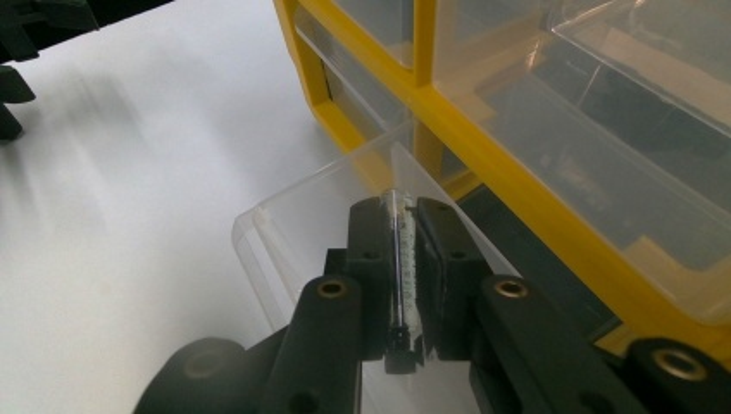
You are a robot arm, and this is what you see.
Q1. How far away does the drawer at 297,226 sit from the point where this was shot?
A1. 16.3cm

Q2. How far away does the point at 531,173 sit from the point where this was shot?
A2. 12.0cm

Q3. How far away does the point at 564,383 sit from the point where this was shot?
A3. 4.7cm

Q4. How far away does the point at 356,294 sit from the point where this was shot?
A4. 6.6cm

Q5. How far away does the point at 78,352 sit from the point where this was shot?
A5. 22.9cm

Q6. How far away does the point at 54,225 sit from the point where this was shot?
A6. 28.4cm

